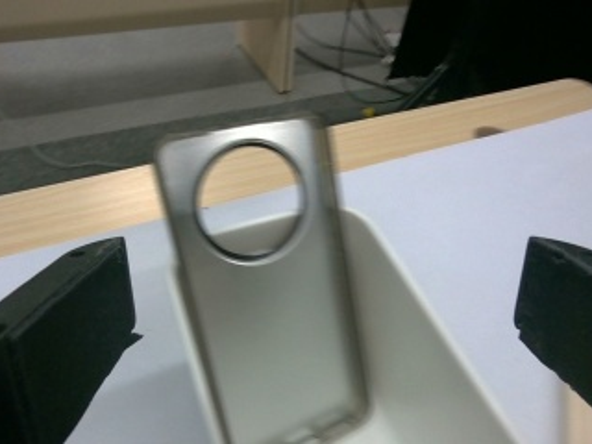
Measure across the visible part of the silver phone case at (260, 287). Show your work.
Real size ~ 8.1 cm
Edges: (181, 302), (347, 272)
Size in pixels = sqrt((347 - 181)**2 + (302 - 272)**2) = 169 px
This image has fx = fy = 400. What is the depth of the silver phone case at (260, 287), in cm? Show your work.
Distance from the camera = focal length * real size / size in pixels = 400 * 8.1 / 169 = 19.2 cm
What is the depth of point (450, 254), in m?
0.312
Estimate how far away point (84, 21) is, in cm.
130.6
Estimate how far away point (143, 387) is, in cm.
22.9
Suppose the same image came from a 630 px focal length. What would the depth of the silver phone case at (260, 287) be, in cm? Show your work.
Distance from the camera = focal length * real size / size in pixels = 630 * 8.1 / 169 = 30.2 cm
